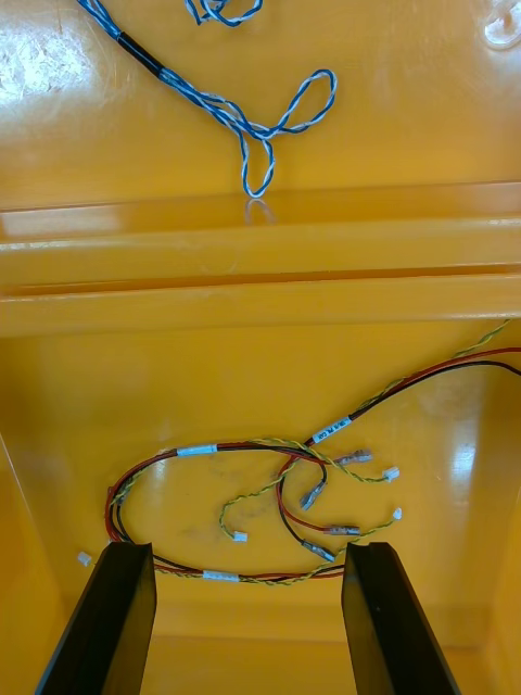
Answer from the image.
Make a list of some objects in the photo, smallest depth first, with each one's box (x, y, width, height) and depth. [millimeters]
- yellow plastic bin: [0, 0, 521, 695]; 144 mm
- blue white twisted cable: [185, 0, 79, 27]; 157 mm
- blue white twisted cable: [77, 0, 261, 199]; 169 mm
- red black wire harness: [105, 346, 416, 238]; 276 mm

